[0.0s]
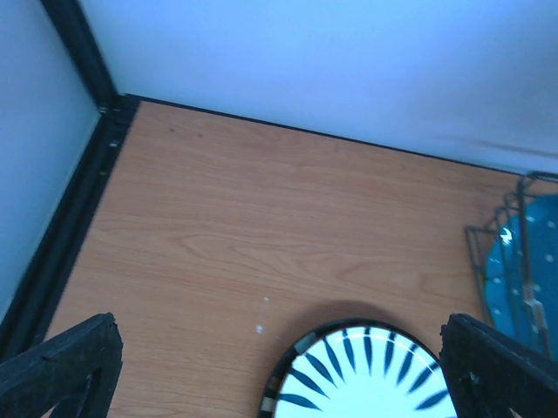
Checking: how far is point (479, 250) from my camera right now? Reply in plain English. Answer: The depth is 0.463 metres.
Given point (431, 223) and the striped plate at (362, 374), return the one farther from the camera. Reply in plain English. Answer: Point (431, 223) is further away.
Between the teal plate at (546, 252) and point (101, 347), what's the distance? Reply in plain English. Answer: Roughly 0.444 metres.
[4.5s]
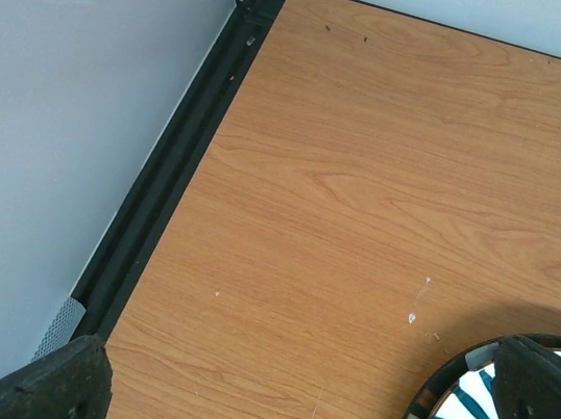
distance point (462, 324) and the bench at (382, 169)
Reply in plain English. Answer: It comes to 0.145 metres.
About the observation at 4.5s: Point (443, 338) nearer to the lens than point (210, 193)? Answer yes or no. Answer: Yes.
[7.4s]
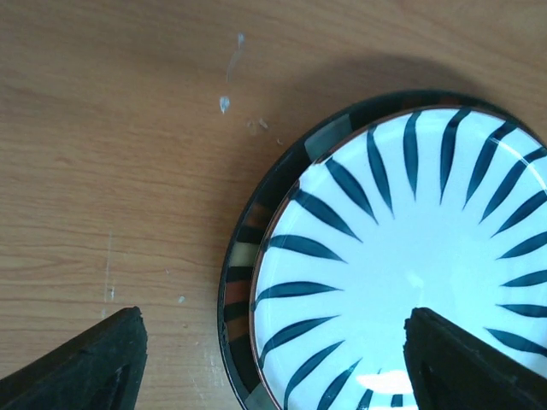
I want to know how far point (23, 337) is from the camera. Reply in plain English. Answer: 0.168 metres.
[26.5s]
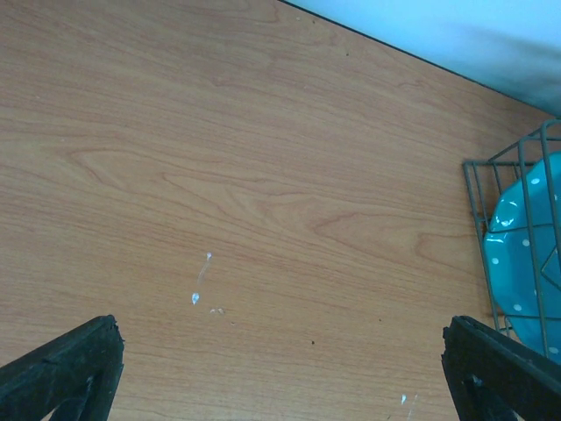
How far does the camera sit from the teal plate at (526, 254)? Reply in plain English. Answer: The teal plate at (526, 254) sits about 0.320 metres away.
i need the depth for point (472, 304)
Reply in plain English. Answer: I'd say 0.341 metres.
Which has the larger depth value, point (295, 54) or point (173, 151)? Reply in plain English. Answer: Looks like point (295, 54).
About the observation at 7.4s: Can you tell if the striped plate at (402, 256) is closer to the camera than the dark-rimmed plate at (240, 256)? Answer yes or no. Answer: No.
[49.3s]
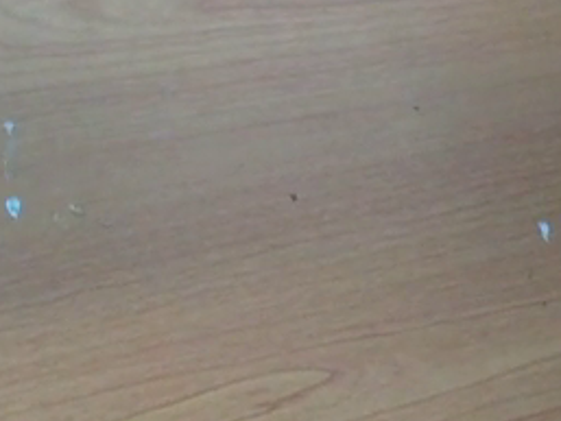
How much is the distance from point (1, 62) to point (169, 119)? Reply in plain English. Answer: The distance is about 0.072 metres.
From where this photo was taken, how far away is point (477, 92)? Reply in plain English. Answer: 0.363 metres or so.
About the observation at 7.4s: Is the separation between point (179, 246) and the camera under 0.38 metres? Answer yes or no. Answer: Yes.
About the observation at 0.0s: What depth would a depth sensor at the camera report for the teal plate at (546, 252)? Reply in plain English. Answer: Roughly 0.370 metres from the viewpoint.
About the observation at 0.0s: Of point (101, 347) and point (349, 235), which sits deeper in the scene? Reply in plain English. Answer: Point (349, 235) is farther.
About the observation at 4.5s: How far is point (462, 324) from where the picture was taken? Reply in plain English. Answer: Roughly 0.315 metres.
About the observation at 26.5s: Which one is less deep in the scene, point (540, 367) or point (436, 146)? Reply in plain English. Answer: Point (540, 367), it seems.
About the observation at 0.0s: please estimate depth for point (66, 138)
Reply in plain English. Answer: About 0.459 metres.
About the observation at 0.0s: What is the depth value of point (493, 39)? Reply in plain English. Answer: 0.352 metres from the camera.
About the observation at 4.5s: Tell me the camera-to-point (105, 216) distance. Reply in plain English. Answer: The camera is 0.407 metres from point (105, 216).
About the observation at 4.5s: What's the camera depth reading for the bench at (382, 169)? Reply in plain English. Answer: The bench at (382, 169) sits about 0.363 metres away.
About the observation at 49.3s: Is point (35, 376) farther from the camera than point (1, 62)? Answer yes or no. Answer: No.
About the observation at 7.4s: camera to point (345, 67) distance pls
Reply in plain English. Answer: The depth is 0.185 metres.
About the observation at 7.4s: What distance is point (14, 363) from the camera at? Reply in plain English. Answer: It's 0.168 metres away.
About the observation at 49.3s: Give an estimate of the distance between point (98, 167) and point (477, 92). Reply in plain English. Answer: It comes to 0.161 metres.
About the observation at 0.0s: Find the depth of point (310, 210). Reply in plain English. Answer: 0.458 metres from the camera.
